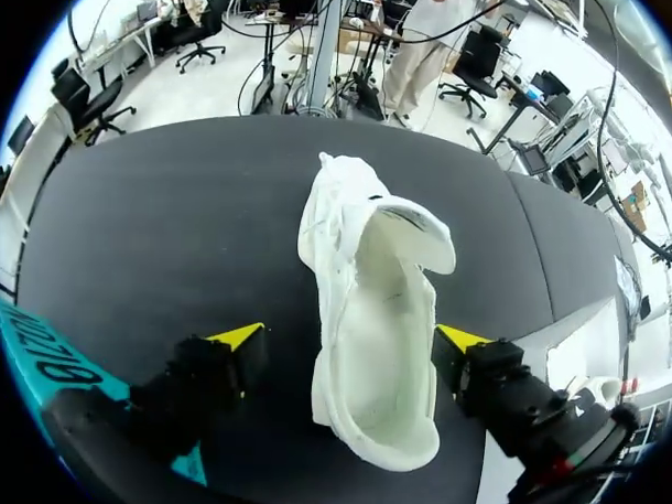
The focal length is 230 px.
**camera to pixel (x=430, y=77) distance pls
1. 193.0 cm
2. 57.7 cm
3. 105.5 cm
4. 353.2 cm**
3

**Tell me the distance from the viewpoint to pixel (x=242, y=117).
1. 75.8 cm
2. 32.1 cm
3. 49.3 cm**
2

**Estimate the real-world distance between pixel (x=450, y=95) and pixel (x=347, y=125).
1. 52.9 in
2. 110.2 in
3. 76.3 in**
2

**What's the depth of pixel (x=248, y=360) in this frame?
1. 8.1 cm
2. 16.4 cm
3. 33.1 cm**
1

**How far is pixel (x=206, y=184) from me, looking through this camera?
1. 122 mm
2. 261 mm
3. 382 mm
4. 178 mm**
2

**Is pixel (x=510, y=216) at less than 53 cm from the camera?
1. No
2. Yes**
2

